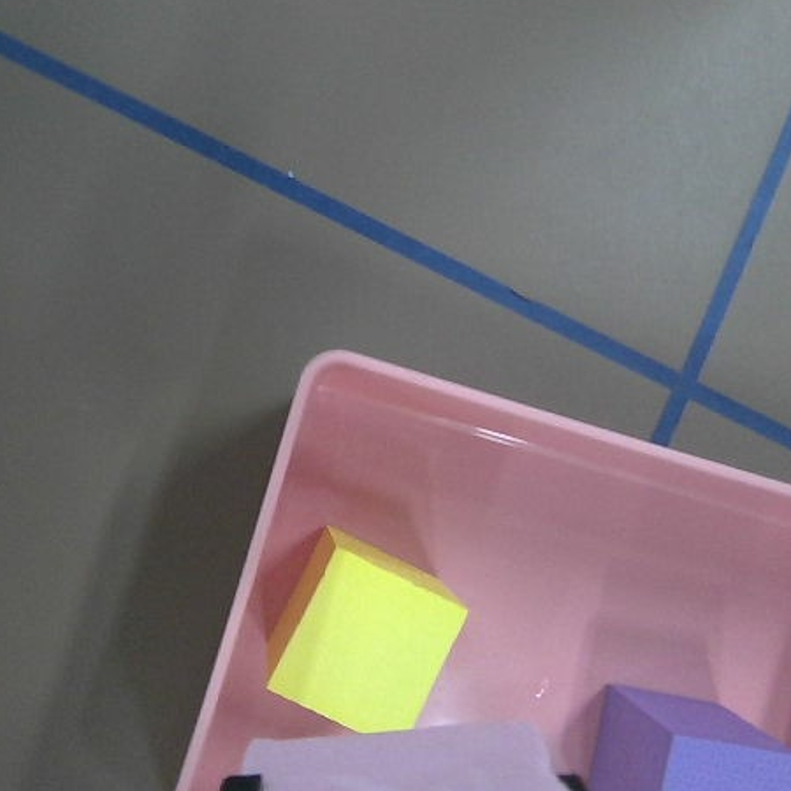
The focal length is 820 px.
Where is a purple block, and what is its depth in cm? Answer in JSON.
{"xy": [663, 744], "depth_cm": 35.3}
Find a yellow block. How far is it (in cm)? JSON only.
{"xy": [362, 638], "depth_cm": 33.2}
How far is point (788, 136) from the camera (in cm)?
42.4
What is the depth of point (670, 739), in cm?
34.9
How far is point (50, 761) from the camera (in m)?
0.373
